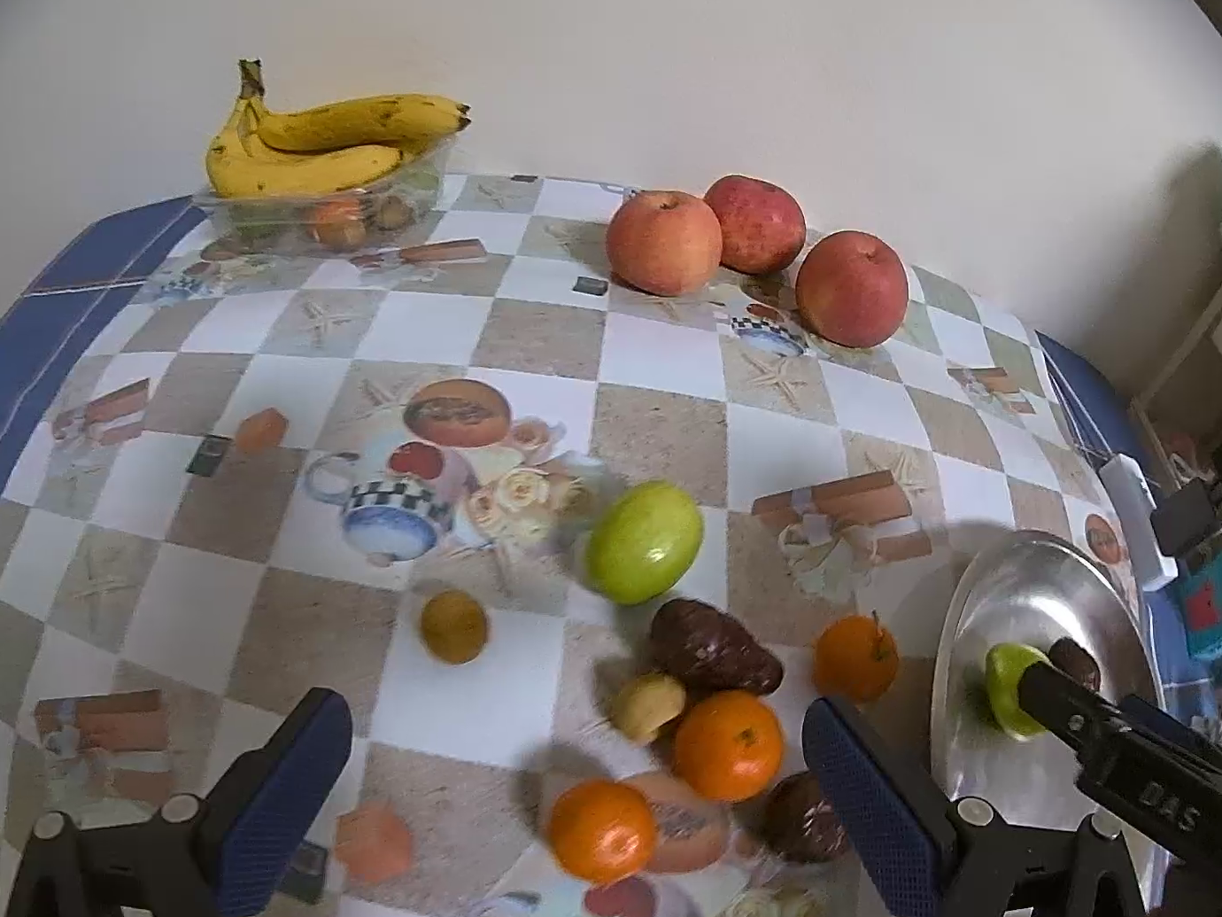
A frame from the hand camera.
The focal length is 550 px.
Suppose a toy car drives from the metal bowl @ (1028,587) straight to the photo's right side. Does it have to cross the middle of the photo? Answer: no
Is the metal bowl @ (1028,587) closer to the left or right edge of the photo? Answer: right
